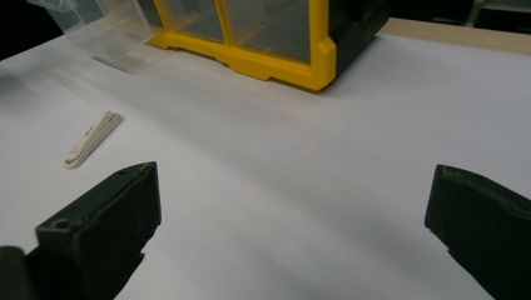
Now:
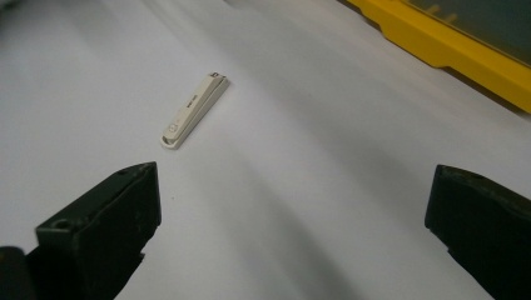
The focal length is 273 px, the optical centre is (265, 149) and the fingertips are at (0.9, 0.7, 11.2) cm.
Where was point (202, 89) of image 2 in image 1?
[97, 122]
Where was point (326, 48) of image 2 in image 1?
[194, 84]
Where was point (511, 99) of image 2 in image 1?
[306, 85]
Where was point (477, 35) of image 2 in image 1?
[282, 55]
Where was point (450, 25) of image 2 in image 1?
[266, 53]
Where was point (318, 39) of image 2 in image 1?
[189, 81]
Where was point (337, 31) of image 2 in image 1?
[202, 74]
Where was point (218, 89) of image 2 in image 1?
[111, 122]
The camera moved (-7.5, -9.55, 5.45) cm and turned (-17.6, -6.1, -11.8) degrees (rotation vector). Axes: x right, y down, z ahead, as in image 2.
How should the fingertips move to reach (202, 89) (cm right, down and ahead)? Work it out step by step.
In image 1: (97, 122)
Lens distortion: small
With the camera's turn undone = (97, 122) rotated by (17.6, 6.1, 11.8) degrees = (138, 3)
Shift in y = 3 - 89 = -86 px
Pixels from centre = 3 - 149 = -146 px
Depth = (focal length · move down - pixels from centre · move ahead) / shift = (273 · (-9.55) - (-146) · 5.45) / (-86) = (-2607.15 - (-795.7)) / (-86) = -1811.45 / (-86) = 21.1 cm
Right of the camera = (x - centre x) · depth / focal length = (202 - 265) · 21.1 / 273 = -4.9 cm
Down from the camera = (y - centre y) · depth / focal length = (89 - 149) · 21.1 / 273 = -4.6 cm
Offset = (right, down, depth) - fingertips = (-4.9, -4.6, 21.1) - (0.9, 0.7, 11.2) = (-5.8, -5.3, 9.9) cm
If I closed now, would that point be between the fingertips? no
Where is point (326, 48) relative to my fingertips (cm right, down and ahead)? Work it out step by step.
In image 1: (194, 84)
Lens distortion: small
With the camera's turn undone = (194, 84) rotated by (17.6, 6.1, 11.8) degrees = (242, -24)
Shift in x = 242 - 326 = -84 px
Pixels from centre = 242 - 265 = -23 px
Depth = (focal length · move right - pixels from centre · move ahead) / shift = (273 · (-7.5) - (-23) · 5.45) / (-84) = (-2047.5 - (-125.35)) / (-84) = -1922.15 / (-84) = 22.9 cm
Right of the camera ≈ 5.2 cm
Down from the camera ≈ -8.6 cm
Offset = (right, down, depth) - fingertips = (5.2, -8.6, 22.9) - (0.9, 0.7, 11.2) = (4.3, -9.3, 11.7) cm
If I closed now, would that point be between the fingertips? no
